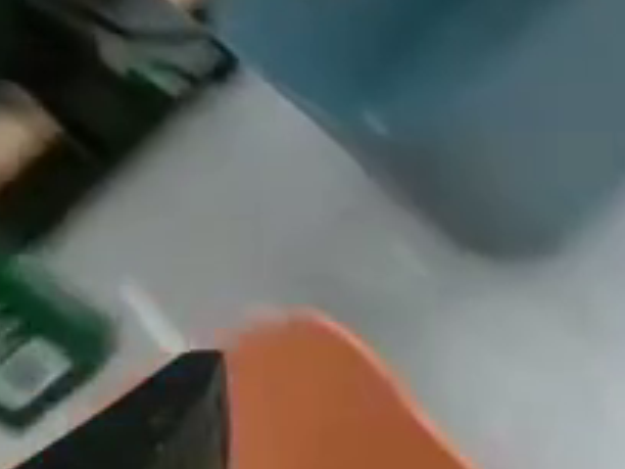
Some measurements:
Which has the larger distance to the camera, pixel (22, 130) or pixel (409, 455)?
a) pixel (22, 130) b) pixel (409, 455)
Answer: a) pixel (22, 130)
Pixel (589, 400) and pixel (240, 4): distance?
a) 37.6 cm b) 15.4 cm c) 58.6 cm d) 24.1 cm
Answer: d) 24.1 cm
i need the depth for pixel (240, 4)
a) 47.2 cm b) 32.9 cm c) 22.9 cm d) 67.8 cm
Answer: a) 47.2 cm
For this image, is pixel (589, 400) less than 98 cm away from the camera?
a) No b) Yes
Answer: b) Yes
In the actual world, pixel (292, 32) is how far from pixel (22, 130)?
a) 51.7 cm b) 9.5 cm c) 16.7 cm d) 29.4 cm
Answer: d) 29.4 cm
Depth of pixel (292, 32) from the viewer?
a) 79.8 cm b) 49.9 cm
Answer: b) 49.9 cm
